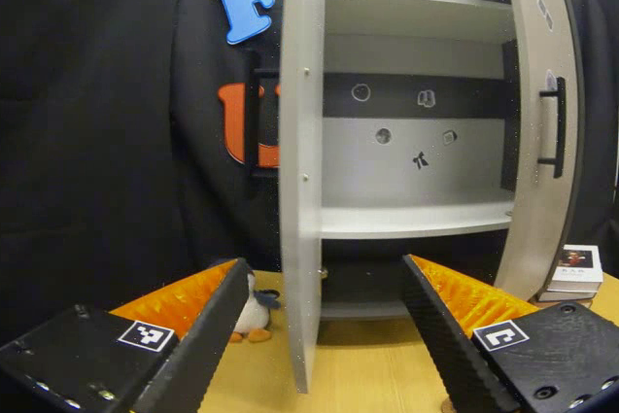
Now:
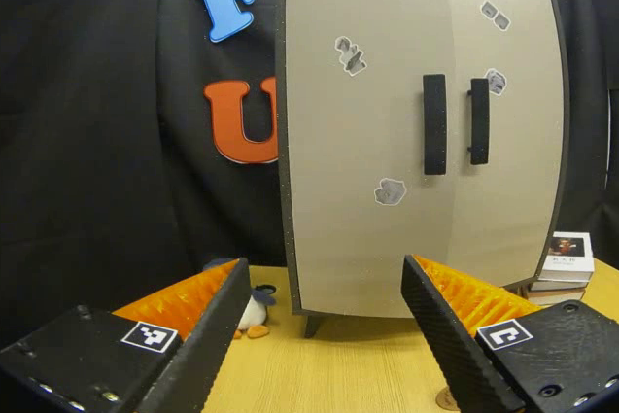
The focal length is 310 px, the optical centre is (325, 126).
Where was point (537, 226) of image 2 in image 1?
[545, 236]
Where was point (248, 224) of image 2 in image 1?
[252, 228]
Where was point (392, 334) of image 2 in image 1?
[396, 342]
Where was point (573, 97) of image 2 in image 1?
[585, 112]
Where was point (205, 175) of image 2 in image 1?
[213, 176]
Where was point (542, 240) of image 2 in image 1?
[551, 251]
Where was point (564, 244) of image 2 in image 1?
[572, 256]
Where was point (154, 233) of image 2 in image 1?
[158, 231]
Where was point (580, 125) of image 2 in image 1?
[590, 140]
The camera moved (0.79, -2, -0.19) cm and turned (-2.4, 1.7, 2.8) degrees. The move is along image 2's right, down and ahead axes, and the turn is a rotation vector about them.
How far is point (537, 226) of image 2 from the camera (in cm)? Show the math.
Match in image 1: (545, 236)
Lens distortion: too large to triangulate
Estimated depth ≈ 44.9 cm
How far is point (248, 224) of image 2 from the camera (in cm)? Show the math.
Match in image 1: (252, 228)
Lens distortion: too large to triangulate
Estimated depth ≈ 100.9 cm
